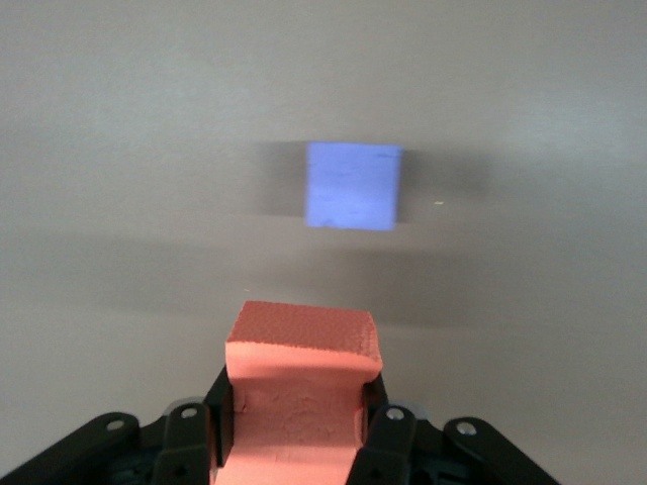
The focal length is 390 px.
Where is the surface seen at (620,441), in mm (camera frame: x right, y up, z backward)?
(300, -198, -397)

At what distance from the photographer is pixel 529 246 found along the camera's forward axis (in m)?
0.342

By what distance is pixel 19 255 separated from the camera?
0.333 m

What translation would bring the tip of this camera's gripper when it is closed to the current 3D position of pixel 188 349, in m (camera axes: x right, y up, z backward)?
(-0.117, -0.032, -0.195)

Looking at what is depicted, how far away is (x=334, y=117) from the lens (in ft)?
1.016

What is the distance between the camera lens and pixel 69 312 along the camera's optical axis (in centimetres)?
34.7

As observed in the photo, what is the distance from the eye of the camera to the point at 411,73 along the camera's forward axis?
303 mm

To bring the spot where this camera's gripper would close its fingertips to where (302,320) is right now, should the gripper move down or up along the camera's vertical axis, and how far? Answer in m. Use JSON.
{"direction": "up", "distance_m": 0.033}

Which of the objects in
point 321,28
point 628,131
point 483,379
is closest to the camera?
point 321,28

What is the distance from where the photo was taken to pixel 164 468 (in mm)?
85

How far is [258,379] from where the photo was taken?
0.449ft

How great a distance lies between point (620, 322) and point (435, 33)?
1.016ft

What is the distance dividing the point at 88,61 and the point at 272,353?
0.951 ft

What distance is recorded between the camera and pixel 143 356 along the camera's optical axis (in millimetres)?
360

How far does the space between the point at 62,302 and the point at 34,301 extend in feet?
0.078

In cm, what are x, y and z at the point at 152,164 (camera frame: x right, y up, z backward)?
(-14.1, 6.7, -31.6)

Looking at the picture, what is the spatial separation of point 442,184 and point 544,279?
0.429ft

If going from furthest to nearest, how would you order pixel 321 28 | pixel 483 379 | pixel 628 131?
pixel 483 379
pixel 628 131
pixel 321 28

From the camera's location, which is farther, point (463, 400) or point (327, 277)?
point (463, 400)

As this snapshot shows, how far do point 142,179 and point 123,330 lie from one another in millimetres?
140

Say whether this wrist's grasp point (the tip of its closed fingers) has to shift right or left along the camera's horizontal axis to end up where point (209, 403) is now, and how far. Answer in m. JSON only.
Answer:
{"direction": "left", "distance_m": 0.026}

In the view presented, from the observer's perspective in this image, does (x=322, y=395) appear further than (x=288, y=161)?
No

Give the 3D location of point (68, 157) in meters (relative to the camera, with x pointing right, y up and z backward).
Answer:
(-0.208, 0.072, -0.313)

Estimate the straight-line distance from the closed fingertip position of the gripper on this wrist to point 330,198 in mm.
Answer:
142

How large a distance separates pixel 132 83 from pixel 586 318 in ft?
1.446

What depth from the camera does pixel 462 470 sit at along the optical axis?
10.1 centimetres

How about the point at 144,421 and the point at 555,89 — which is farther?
the point at 144,421
